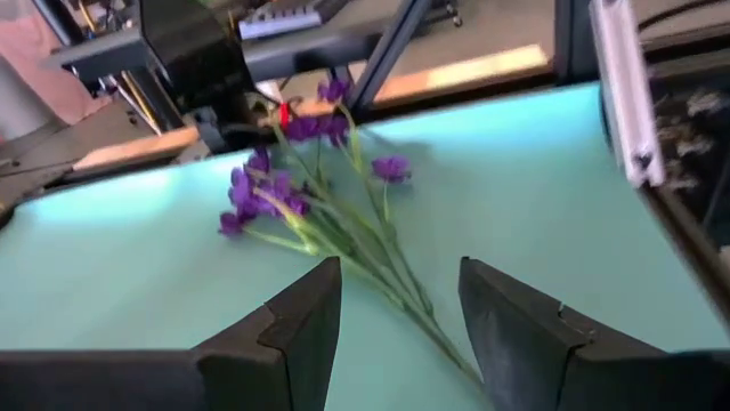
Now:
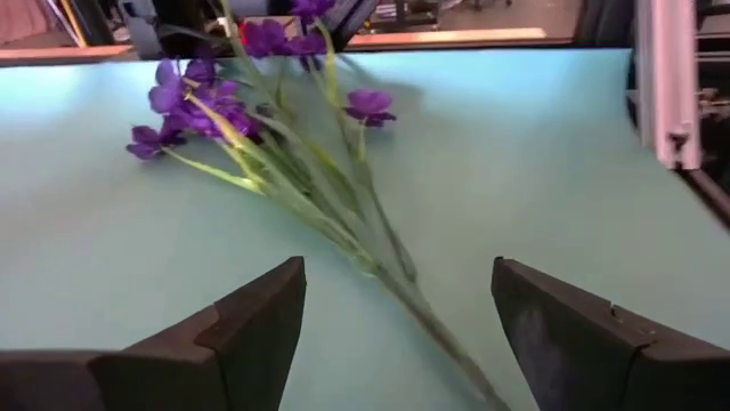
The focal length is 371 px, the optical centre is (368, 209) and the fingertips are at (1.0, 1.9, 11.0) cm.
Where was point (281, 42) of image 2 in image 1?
[314, 129]
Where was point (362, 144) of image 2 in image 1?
[387, 204]
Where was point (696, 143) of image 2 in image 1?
[659, 161]
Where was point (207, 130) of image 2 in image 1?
[272, 212]
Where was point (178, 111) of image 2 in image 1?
[249, 200]
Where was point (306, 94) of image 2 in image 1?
[339, 165]
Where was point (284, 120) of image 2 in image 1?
[326, 196]
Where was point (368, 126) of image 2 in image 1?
[391, 181]
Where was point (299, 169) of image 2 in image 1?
[343, 235]
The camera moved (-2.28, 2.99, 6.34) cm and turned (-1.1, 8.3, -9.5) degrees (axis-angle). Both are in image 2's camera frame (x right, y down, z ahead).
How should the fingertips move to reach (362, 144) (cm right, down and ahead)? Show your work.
In image 1: (387, 204)
Lens distortion: small
With the camera's turn undone = (387, 204) rotated by (1.1, -8.3, 9.5) degrees = (335, 196)
Disparity in y = 196 - 144 = 52 px
Pixels from centre = 196 - 209 = -13 px
Depth = (focal length · move down - pixels from centre · move ahead) / disparity = (371 · 2.99 - (-13) · 6.34) / 52 = (1109.29 - (-82.42)) / 52 = 1191.71 / 52 = 22.9 cm
Right of the camera = (x - centre x) · depth / focal length = (362 - 368) · 22.9 / 371 = -0.4 cm
Down from the camera = (y - centre y) · depth / focal length = (144 - 209) · 22.9 / 371 = -4.0 cm
From the fingertips = (right, down, depth) - fingertips = (-0.4, -4.0, 22.9) - (1.0, 1.9, 11.0) = (-1.4, -5.9, 11.9) cm
Between the fingers? no
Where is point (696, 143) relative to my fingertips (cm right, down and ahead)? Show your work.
In image 1: (659, 161)
Lens distortion: small
With the camera's turn undone = (659, 161) rotated by (1.1, -8.3, 9.5) degrees = (585, 199)
Disparity in x = 585 - 696 = -111 px
Pixels from centre = 585 - 368 = 217 px
Depth = (focal length · move right - pixels from centre · move ahead) / disparity = (371 · (-2.28) - 217 · 6.34) / (-111) = (-845.88 - 1375.78) / (-111) = -2221.66 / (-111) = 20.0 cm
Right of the camera ≈ 18.0 cm
Down from the camera ≈ -3.6 cm
From the fingertips = (right, down, depth) - fingertips = (18.0, -3.6, 20.0) - (1.0, 1.9, 11.0) = (17.0, -5.5, 9.0) cm
Between the fingers? no
